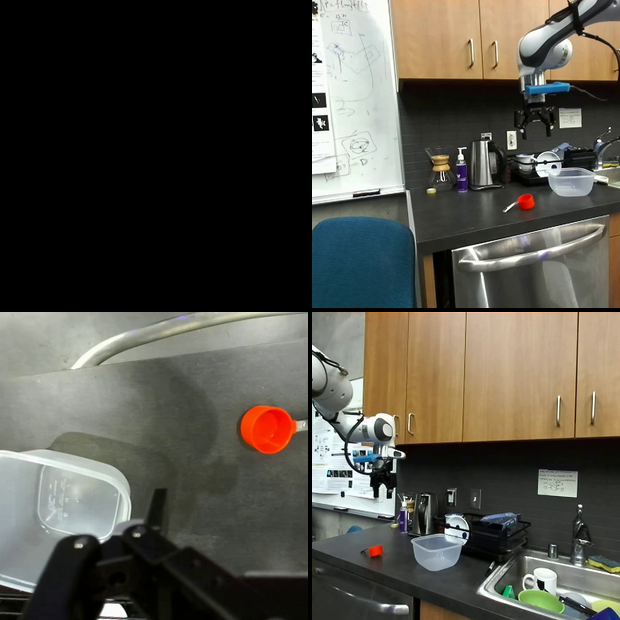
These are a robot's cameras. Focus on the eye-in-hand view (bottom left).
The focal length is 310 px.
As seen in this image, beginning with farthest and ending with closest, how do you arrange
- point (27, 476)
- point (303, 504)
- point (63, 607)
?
point (27, 476) → point (303, 504) → point (63, 607)

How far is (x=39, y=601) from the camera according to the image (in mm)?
85

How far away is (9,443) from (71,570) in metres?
0.394

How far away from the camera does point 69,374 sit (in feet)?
1.318

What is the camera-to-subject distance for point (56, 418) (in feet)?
1.392

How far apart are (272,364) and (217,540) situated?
0.245m

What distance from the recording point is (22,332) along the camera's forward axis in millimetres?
1250

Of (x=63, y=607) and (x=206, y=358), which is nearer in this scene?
(x=63, y=607)

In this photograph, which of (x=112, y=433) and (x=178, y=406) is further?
(x=112, y=433)

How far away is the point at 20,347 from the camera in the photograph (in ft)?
4.164

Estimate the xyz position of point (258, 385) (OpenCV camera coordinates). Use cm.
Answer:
(12.5, -9.8, 36.6)

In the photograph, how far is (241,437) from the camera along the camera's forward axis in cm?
38.8

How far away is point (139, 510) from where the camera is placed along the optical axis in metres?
0.446

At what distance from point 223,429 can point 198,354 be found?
0.312 ft

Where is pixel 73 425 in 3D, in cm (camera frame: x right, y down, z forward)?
(-10.2, -5.2, 42.3)

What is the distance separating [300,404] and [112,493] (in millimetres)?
272

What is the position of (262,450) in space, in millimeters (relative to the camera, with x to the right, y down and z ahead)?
(125, -18, 349)

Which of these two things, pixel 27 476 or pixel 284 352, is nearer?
pixel 284 352

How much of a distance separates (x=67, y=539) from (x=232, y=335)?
45.93 inches

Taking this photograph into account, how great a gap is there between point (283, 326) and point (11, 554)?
3.616 ft

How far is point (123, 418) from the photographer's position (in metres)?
0.408

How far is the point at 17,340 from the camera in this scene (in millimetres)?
1263

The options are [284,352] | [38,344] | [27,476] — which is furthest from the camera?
[38,344]
